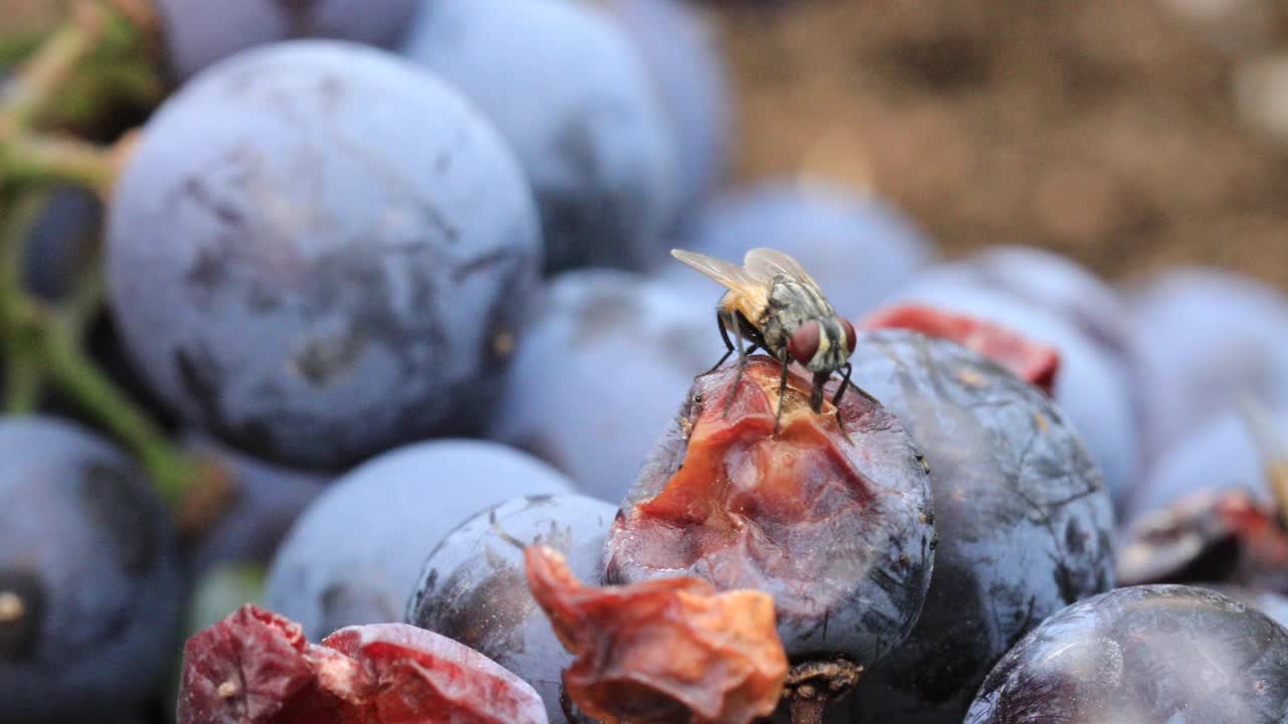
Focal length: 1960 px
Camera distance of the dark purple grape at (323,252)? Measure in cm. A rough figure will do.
7cm
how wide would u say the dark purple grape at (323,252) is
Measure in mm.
15mm
